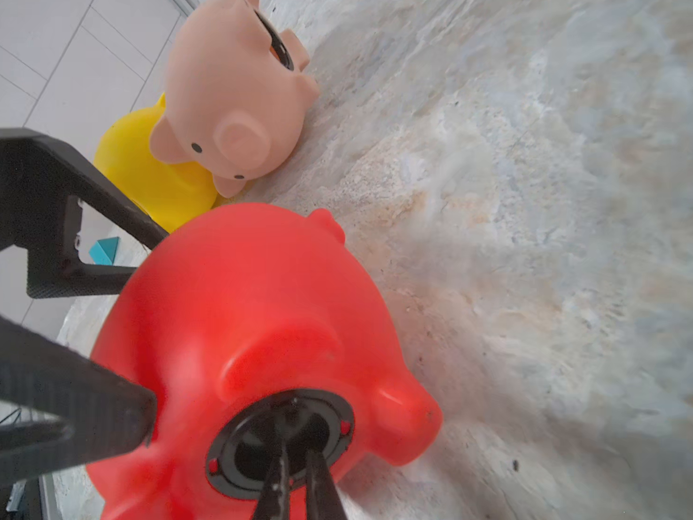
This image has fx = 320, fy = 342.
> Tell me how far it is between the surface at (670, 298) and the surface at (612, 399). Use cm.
My estimate is 3.3 centimeters.
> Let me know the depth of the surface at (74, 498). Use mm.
I'd say 244 millimeters.
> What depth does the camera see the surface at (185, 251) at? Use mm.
About 90 millimeters from the camera.
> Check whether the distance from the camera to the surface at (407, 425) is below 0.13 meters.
yes
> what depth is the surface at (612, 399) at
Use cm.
About 10.6 centimeters.
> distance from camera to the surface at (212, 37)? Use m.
Looks like 0.195 meters.
